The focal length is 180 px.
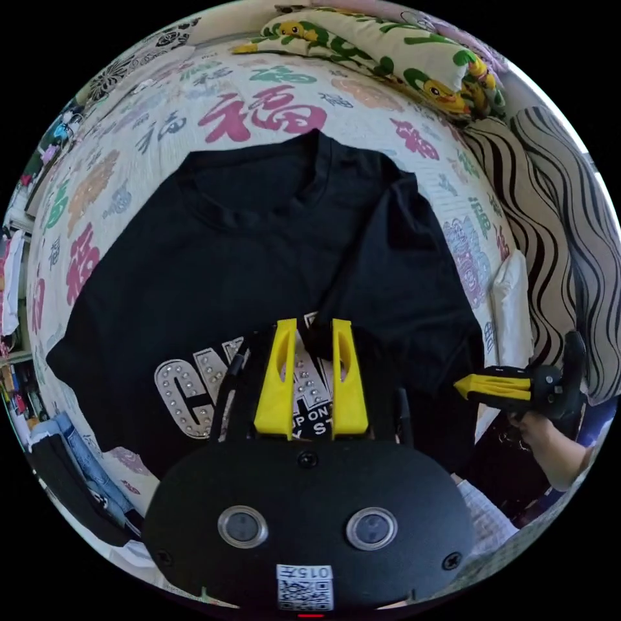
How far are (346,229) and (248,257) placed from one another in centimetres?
11.9

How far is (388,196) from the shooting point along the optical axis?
20.6 cm

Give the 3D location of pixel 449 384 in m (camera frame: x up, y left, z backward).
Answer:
(-0.112, -0.228, -0.238)

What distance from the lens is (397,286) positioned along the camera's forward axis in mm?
218

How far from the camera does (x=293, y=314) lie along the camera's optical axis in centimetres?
19.3

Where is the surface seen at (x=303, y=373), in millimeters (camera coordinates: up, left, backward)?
(-63, 10, -196)

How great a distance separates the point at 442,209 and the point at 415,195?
8.5 centimetres

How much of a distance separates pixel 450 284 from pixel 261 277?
280 millimetres

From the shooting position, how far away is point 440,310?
0.23 m

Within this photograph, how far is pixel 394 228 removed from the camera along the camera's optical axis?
21.4 centimetres

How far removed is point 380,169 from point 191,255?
285mm

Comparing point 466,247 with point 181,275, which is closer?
point 181,275

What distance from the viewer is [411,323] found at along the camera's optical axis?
8.66 inches

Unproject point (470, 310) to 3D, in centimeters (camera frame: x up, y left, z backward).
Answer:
(1.1, -27.5, -24.5)

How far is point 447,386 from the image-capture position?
237 millimetres

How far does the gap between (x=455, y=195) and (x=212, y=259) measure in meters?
0.47

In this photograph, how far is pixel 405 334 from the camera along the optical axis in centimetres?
21.9

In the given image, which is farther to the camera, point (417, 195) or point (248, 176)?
point (417, 195)

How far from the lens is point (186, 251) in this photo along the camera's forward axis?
0.17 metres

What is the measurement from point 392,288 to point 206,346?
230 mm

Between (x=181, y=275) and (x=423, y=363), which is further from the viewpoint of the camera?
(x=423, y=363)
